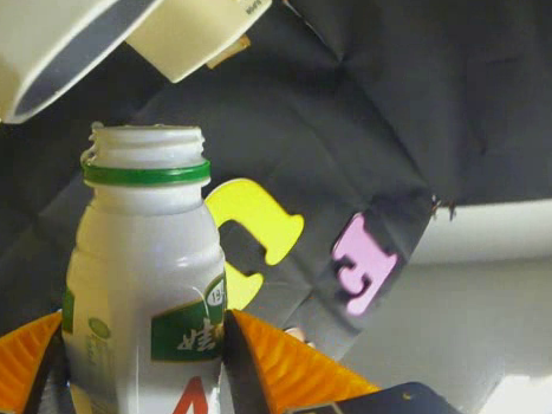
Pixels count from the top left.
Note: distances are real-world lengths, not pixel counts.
pixel column 31, row 297 to pixel column 369, row 63 straight line:
121 cm.
spatial distance pixel column 124, row 110 to pixel column 367, row 19:
77 cm.
pixel column 89, row 393 depth value:
11 cm.
closer: pixel column 124, row 110 or pixel column 272, row 63:
Pixel column 124, row 110.
camera range to pixel column 367, row 19:
101 cm.
